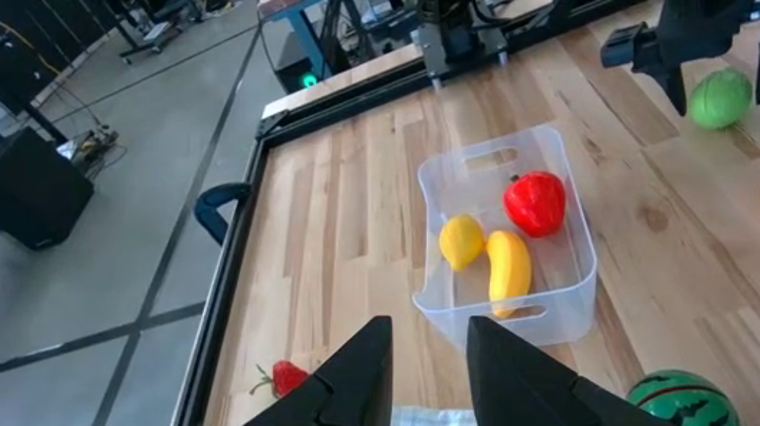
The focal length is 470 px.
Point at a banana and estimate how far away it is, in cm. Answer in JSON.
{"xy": [509, 270], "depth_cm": 42.1}
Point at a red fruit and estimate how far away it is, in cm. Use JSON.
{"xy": [536, 202], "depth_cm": 43.5}
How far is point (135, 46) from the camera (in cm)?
567.0
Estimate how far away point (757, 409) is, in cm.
30.5
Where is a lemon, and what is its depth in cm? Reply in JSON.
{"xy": [461, 240], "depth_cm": 46.8}
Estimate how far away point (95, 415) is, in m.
1.982
